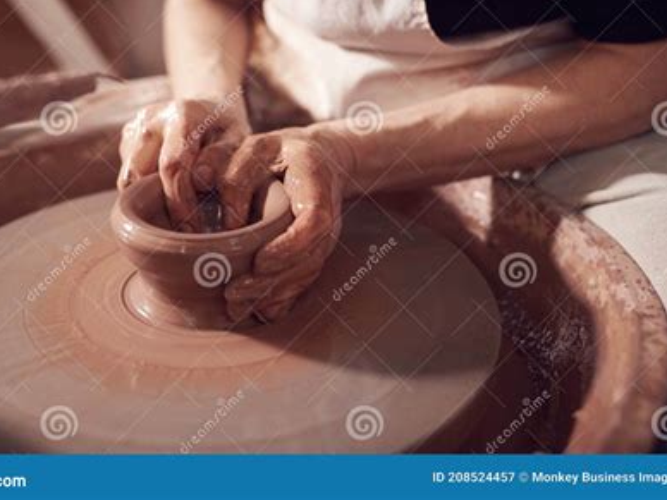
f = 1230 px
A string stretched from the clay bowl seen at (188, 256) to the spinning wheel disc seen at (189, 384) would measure 6.8 centimetres.
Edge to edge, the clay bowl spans 9.4 centimetres.
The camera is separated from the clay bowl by 65.4 centimetres.
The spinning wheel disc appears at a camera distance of 65.8 centimetres.
